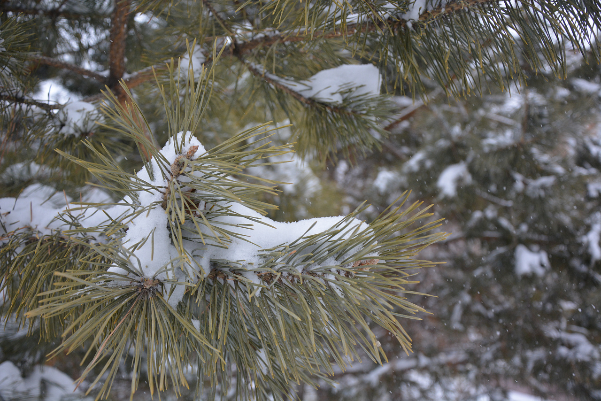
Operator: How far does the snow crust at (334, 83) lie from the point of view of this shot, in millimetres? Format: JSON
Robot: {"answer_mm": 398}
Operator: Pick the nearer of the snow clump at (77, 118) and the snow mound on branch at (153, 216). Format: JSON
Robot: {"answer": "snow mound on branch"}
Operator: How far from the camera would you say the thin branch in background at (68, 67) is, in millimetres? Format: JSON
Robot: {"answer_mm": 399}
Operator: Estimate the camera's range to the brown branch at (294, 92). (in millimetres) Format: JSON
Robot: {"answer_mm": 405}
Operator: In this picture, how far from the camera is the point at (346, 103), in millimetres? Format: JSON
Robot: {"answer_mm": 398}
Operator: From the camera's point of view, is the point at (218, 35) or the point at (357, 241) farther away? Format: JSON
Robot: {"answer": "point at (218, 35)"}
